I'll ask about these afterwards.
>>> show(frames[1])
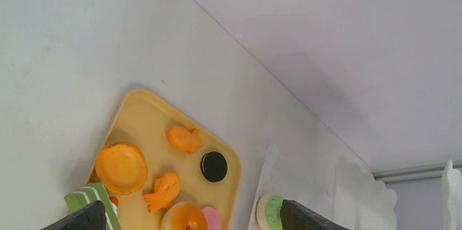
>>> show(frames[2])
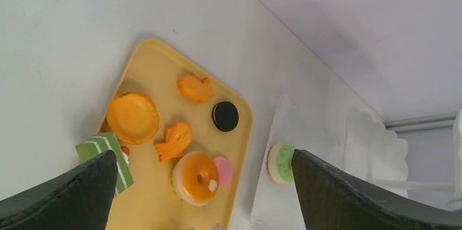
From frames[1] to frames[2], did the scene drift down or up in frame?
up
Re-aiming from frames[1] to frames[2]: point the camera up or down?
down
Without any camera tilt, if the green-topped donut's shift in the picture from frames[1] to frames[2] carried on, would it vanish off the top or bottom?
top
